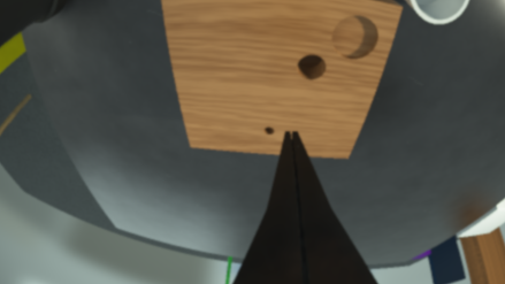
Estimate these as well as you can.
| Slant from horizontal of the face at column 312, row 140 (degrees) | 0 degrees |
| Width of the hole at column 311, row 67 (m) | 0.02 metres |
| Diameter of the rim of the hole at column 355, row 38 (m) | 0.03 metres |
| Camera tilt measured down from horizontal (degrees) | 42 degrees |
